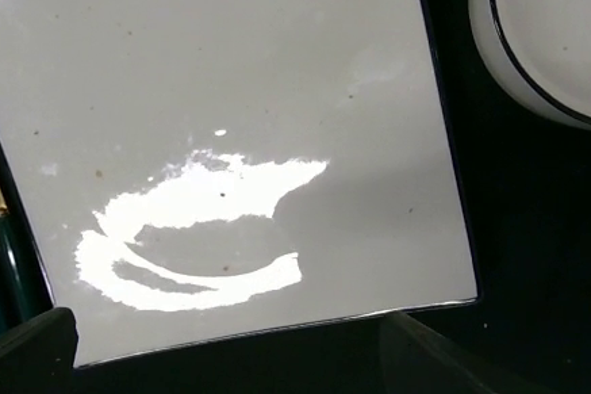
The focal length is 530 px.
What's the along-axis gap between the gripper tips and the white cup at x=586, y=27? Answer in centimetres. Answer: 11.5 cm
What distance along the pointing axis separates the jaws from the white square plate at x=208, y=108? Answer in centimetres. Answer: 12.9 cm
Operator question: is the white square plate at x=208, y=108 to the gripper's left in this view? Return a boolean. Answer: true
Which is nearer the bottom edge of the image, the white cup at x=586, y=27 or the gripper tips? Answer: the gripper tips
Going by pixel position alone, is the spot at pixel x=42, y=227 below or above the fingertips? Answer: above
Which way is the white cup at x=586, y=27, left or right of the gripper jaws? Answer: right
